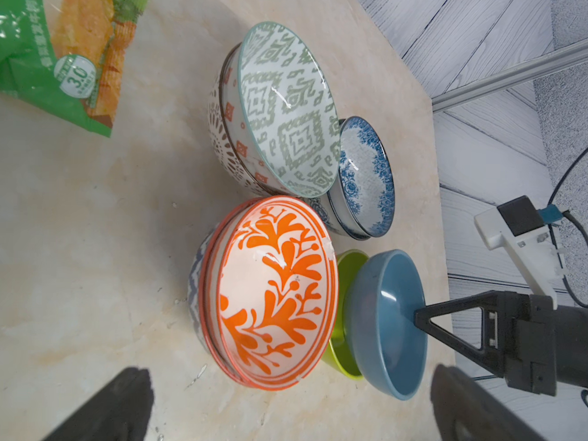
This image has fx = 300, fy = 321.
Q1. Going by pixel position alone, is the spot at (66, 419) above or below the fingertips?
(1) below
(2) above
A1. 1

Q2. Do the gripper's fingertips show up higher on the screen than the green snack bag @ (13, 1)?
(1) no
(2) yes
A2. 1

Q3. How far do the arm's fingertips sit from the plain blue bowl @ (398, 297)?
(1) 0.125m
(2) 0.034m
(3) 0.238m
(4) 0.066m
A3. 3

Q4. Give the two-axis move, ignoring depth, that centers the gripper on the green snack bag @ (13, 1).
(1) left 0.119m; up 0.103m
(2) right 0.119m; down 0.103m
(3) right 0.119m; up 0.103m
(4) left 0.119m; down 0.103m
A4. 1

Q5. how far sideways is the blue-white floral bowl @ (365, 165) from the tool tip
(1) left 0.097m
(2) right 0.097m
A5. 2

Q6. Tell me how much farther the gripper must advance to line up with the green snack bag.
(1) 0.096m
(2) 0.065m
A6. 1

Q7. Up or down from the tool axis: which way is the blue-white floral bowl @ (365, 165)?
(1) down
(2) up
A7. 1

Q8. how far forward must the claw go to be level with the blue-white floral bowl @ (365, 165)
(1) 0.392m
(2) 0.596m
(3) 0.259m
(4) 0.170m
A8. 3

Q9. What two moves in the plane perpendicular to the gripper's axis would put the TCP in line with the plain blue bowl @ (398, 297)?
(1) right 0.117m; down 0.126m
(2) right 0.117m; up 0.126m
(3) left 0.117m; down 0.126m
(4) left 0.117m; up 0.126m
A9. 1

